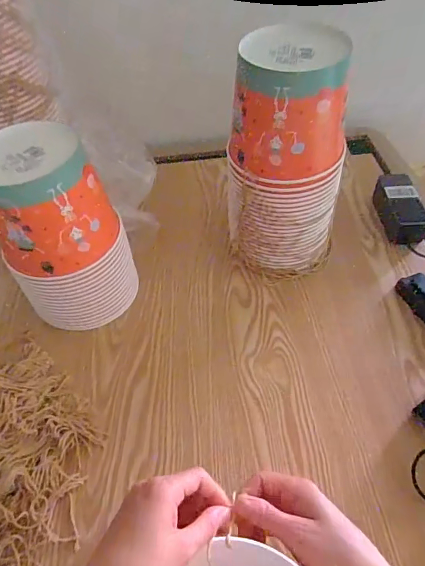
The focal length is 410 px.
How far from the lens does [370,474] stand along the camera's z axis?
464mm

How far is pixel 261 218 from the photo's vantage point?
1.908 feet

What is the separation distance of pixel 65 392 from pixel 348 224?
53.9 cm

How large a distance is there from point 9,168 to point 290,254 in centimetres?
39.7

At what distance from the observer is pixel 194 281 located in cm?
65.5

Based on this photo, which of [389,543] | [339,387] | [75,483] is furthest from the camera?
[339,387]

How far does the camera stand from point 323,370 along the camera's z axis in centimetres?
55.0

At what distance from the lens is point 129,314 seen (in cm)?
62.0

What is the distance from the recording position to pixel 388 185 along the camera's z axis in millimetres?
730

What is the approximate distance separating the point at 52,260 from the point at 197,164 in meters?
0.44

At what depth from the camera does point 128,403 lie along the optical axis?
0.53 meters

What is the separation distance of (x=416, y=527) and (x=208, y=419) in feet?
0.82

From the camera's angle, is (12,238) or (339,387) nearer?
(12,238)

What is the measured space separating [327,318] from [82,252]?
1.174 feet

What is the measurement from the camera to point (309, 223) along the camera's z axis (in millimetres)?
603

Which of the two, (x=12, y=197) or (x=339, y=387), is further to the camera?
(x=339, y=387)

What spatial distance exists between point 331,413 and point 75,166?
42.5cm

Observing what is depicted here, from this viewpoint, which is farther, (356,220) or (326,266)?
(356,220)

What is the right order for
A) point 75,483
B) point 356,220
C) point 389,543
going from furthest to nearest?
point 356,220
point 75,483
point 389,543

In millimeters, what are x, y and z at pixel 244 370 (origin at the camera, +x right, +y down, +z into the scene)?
(43, 118, 552)

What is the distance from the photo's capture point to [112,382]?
0.55 metres

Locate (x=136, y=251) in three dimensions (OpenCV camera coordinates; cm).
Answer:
(-12.6, -5.3, 68.0)

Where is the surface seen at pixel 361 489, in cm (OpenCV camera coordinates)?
(16.6, 22.9, 45.5)
